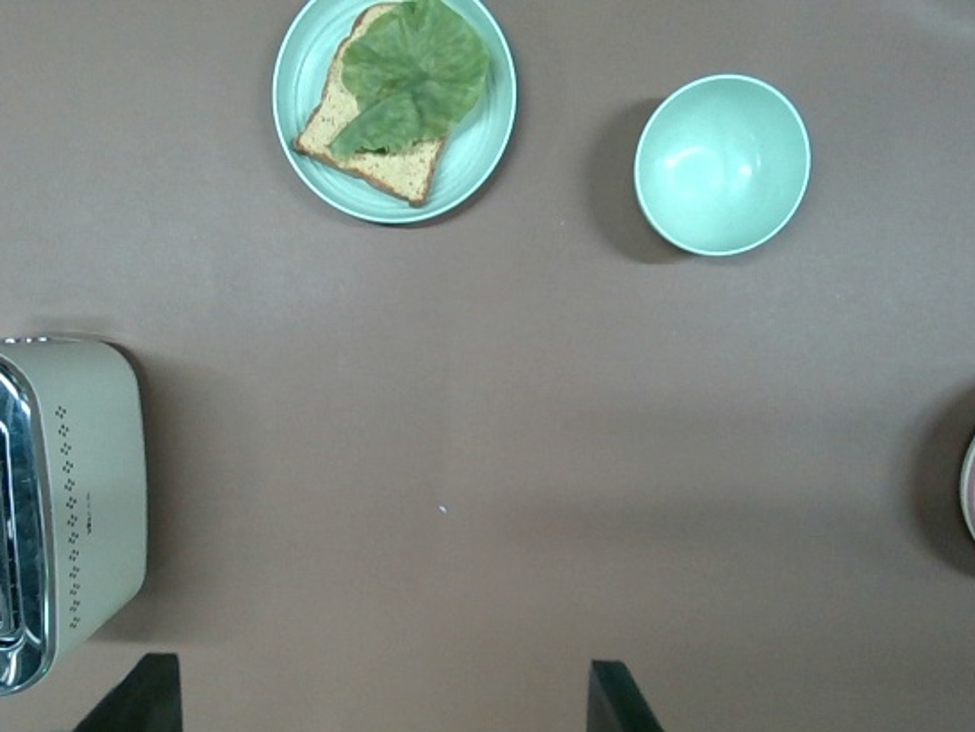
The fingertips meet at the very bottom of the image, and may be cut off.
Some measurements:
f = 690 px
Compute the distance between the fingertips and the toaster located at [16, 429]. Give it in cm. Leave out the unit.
39.6

